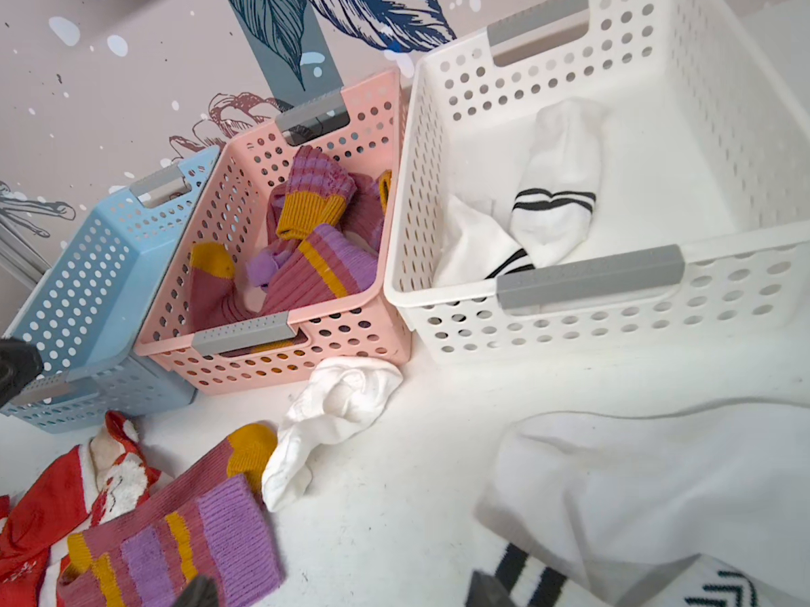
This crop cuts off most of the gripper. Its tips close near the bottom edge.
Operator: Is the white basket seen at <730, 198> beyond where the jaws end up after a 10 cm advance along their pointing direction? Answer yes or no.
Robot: yes
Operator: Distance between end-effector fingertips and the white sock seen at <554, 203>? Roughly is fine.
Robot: 32 cm, roughly.
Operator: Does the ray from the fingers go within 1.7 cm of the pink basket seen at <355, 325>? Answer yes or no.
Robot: no
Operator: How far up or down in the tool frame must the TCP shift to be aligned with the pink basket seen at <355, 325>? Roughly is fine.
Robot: The TCP, moving up or down in the gripper frame to center on the pink basket seen at <355, 325>, needs to go 4 cm down.
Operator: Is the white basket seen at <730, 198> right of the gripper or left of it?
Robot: Confirmed: right.
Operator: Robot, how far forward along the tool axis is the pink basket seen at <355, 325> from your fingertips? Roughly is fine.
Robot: Roughly 21 cm ahead of the tips.
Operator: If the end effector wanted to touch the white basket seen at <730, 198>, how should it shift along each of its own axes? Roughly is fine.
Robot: It's 25 cm right, 3 cm up and 24 cm forward.
